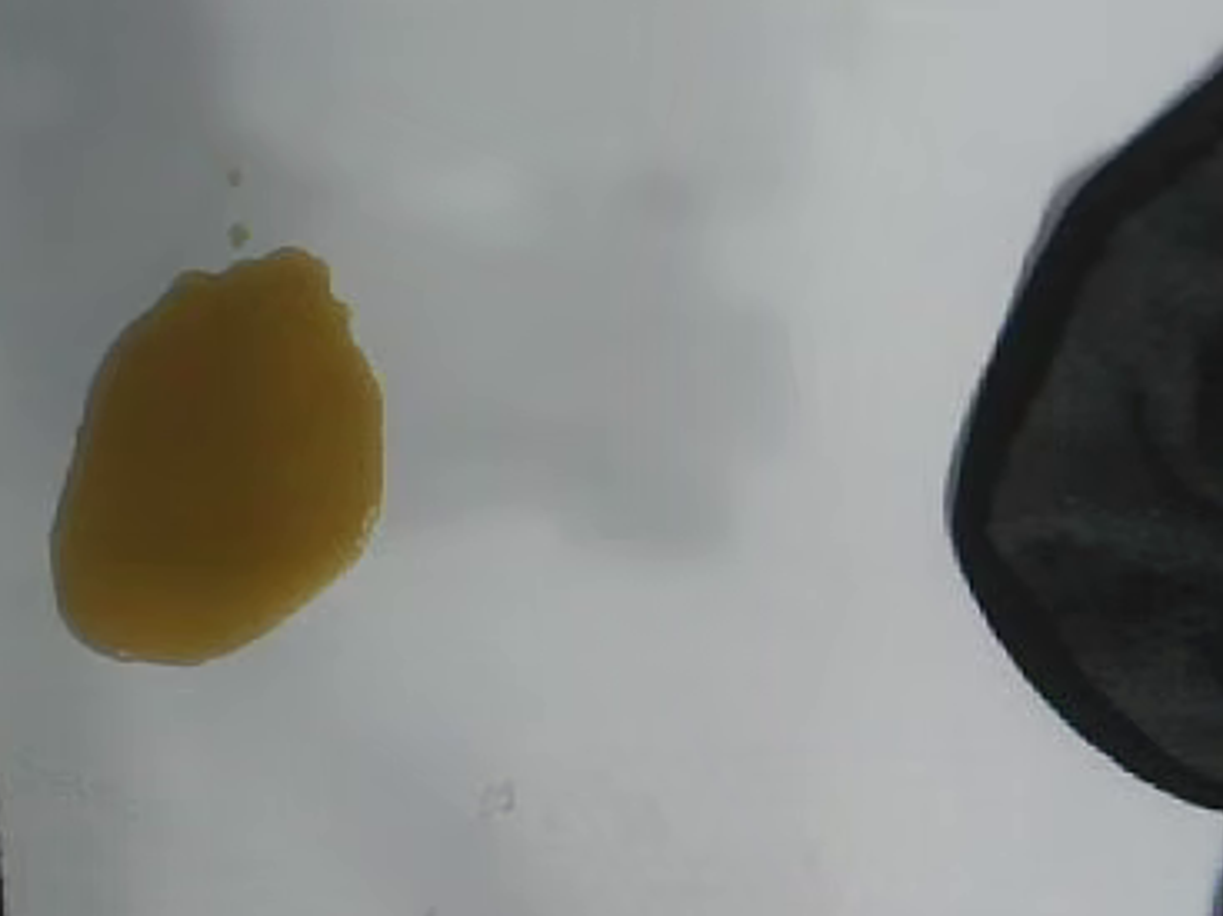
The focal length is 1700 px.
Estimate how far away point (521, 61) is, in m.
0.286
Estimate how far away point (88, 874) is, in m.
0.301
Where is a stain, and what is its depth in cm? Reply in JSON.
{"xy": [221, 494], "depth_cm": 28.3}
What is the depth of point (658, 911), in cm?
28.2
